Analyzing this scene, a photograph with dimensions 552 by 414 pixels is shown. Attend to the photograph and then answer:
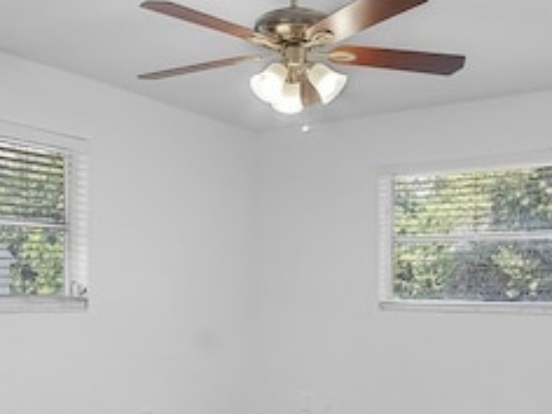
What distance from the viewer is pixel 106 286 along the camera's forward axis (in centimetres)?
425

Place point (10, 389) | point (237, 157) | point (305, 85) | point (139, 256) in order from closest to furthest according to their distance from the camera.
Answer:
point (305, 85), point (10, 389), point (139, 256), point (237, 157)

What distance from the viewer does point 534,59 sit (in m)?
3.76

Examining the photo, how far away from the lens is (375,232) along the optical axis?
16.1 feet

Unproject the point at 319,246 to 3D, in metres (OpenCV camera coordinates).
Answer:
(0.31, 0.30, 5.15)

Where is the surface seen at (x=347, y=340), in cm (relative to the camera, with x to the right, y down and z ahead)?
(50, 94, 496)

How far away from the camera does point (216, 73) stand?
406cm

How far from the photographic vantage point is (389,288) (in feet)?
16.1

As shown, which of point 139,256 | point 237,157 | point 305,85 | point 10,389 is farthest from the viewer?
point 237,157

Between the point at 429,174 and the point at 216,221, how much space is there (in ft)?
4.93

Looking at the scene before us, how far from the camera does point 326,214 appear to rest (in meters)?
5.14

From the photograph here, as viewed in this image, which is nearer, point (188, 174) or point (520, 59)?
point (520, 59)

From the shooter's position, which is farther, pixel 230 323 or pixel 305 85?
pixel 230 323

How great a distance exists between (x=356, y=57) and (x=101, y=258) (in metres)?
2.15

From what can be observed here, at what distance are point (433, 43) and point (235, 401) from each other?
2.94 m

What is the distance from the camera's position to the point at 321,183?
17.0 feet

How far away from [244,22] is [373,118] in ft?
6.23

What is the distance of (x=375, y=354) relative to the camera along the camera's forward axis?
4.83 metres

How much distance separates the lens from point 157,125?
4.69 meters

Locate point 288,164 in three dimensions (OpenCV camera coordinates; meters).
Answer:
(0.10, -0.29, 5.36)

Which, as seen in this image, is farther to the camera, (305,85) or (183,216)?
(183,216)

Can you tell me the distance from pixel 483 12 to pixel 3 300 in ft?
8.93

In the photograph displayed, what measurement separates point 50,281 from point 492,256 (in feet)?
8.79
